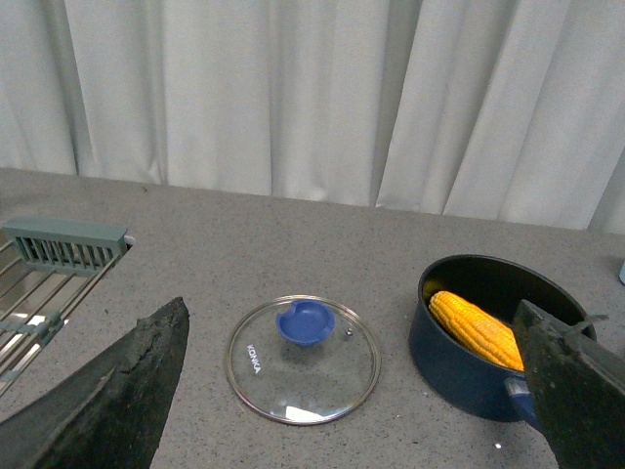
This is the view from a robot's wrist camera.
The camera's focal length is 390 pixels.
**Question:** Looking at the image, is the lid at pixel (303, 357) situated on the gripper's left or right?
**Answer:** left

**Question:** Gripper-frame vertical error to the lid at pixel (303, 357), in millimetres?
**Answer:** down 257 millimetres

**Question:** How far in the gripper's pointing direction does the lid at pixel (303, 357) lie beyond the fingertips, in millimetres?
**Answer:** around 227 millimetres

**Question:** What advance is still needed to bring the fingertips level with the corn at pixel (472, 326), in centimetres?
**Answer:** around 21.9 centimetres

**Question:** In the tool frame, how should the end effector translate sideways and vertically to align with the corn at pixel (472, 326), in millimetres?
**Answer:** right 153 millimetres, down 206 millimetres

